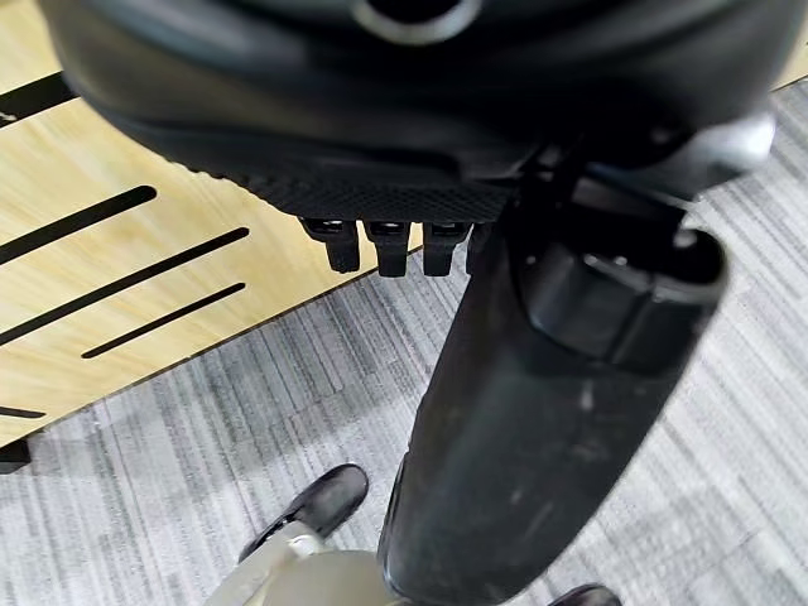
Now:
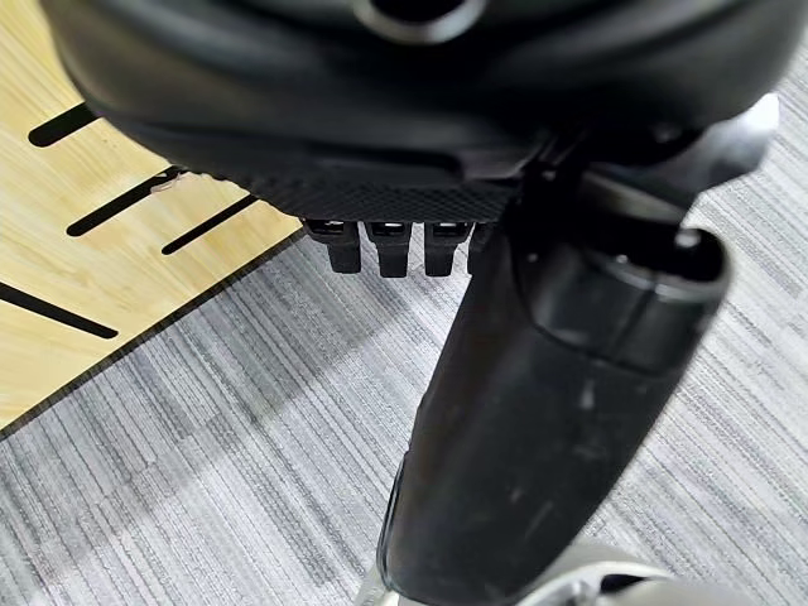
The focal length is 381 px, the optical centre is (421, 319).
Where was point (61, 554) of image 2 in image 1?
[257, 452]
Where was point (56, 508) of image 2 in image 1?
[257, 411]
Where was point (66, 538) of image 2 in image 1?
[263, 438]
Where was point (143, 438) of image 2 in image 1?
[334, 367]
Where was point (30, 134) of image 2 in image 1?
hidden
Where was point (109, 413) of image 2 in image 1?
[308, 341]
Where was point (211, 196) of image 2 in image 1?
hidden
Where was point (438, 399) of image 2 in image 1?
on the gripper
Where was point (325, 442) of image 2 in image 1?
hidden
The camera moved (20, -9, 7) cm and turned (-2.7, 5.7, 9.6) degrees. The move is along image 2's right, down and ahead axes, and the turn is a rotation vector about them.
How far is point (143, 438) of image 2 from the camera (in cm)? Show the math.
Match in image 1: (334, 367)
Lens distortion: small
Corrected for the turn = (334, 367) rotated by (2.7, -5.7, -9.6) degrees = (302, 367)
Disparity in x = 302 - 143 = 159 px
Pixels from centre = 302 - 421 = -119 px
Depth = (focal length · move right - pixels from centre · move ahead) / disparity = (381 · 20 - (-119) · 7) / 159 = (7620 - (-833)) / 159 = 8453 / 159 = 53.2 cm
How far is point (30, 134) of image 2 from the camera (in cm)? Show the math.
Match in image 1: hidden, so can't triangulate
Depth ≈ 26.0 cm
